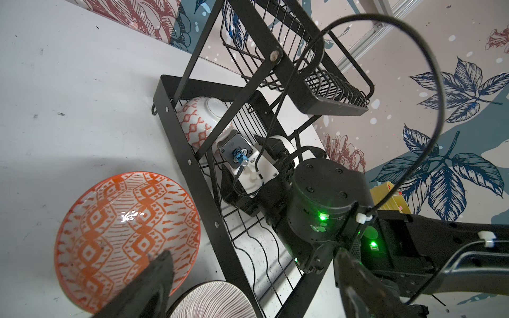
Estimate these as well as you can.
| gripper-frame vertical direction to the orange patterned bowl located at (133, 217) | Down. |
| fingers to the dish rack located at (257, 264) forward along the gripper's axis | 14.2 cm. |
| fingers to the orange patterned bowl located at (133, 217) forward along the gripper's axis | 9.4 cm. |
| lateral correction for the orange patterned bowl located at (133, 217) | Left. |
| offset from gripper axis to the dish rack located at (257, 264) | 0.9 cm right and 21.7 cm down. |
